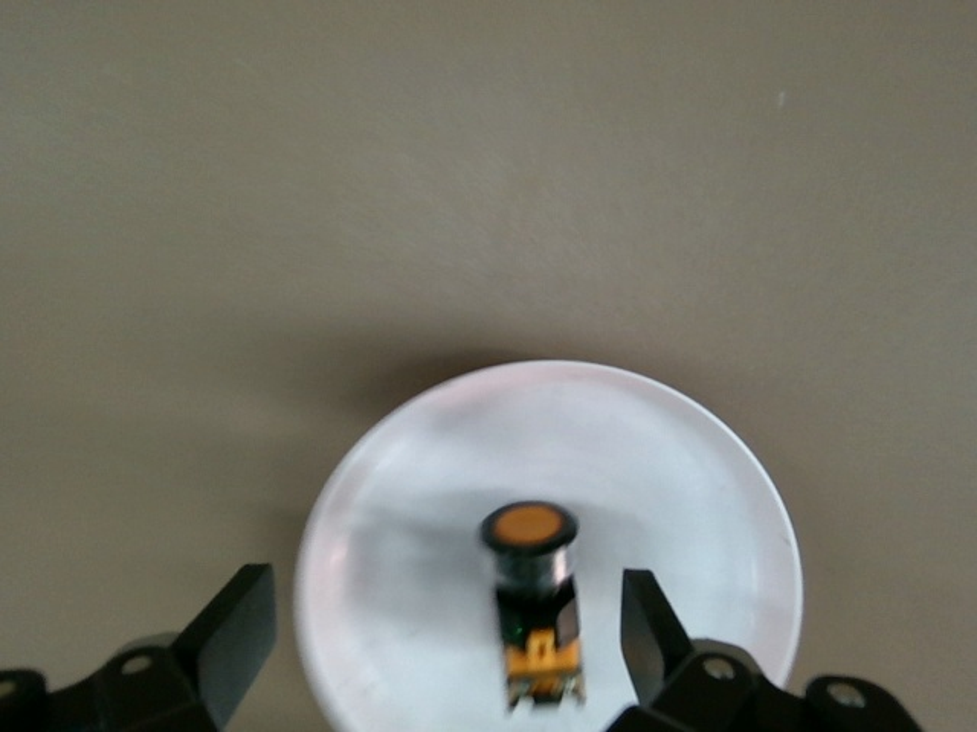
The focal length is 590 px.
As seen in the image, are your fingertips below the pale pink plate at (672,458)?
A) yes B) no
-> A
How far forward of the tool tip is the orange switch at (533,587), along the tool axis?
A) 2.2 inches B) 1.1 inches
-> B
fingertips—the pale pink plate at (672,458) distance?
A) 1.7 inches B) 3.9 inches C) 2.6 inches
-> B
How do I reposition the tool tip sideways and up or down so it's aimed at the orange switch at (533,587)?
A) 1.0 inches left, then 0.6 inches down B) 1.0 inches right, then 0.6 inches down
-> B
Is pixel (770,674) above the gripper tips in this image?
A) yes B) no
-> B
